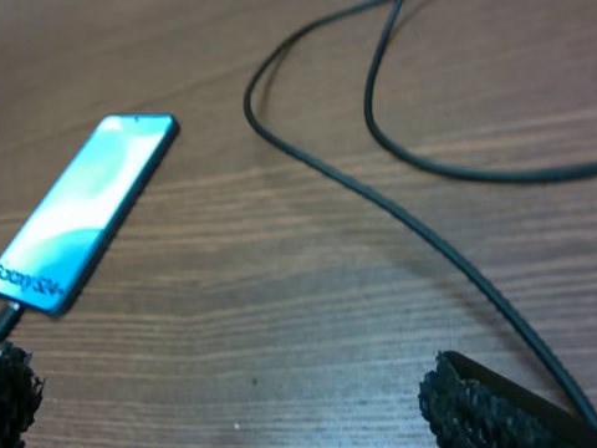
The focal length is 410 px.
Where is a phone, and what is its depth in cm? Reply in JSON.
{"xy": [41, 269], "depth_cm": 24.3}
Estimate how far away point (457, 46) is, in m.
0.25
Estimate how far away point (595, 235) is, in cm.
16.0
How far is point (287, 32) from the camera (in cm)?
32.4
